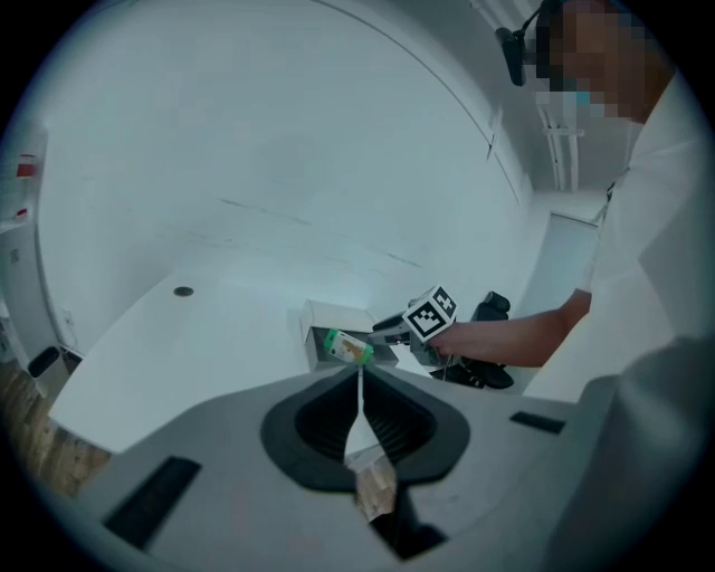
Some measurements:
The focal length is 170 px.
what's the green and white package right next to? an open box
Estimate the camera's range to pixel (x=274, y=213). approx. 53.4 cm
What is the distance between the camera and the point located at (x=349, y=349)? approx. 42.3 cm
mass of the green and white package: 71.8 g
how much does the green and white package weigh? the green and white package weighs 71.8 g.
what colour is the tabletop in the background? white
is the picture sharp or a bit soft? a bit soft and hazy
